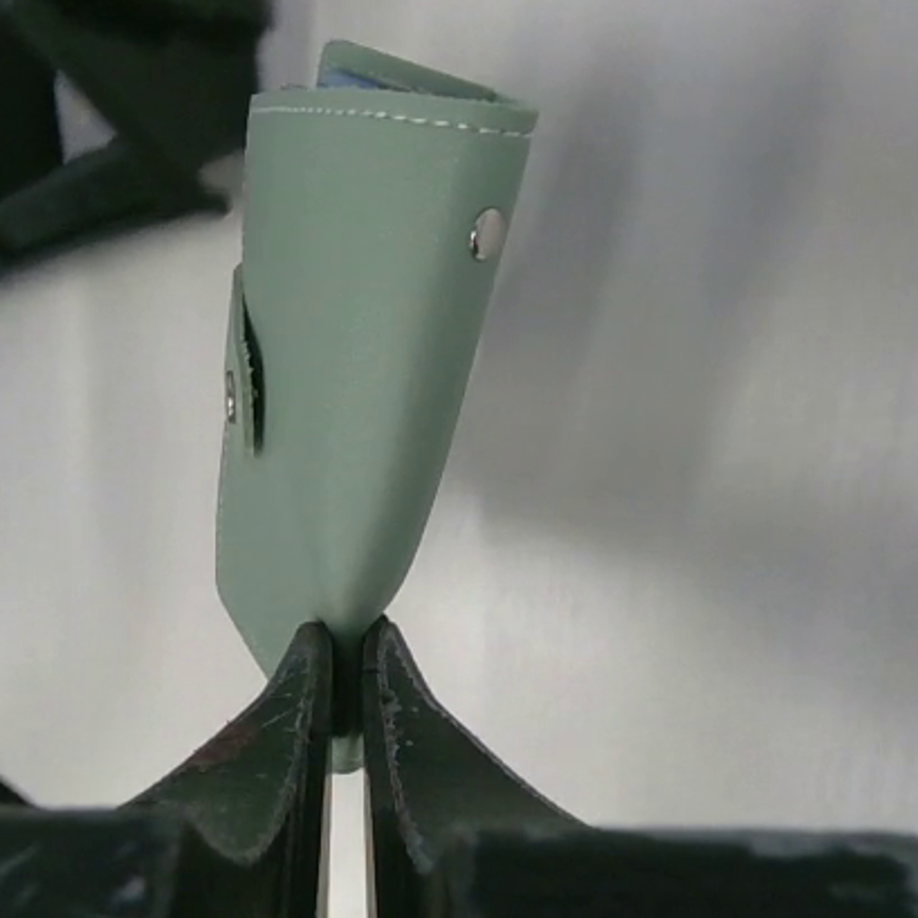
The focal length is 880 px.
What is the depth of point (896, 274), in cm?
15.0
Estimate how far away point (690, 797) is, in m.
0.188
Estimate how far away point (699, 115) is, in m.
0.168
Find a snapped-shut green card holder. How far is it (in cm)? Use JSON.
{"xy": [384, 167], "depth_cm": 11.3}
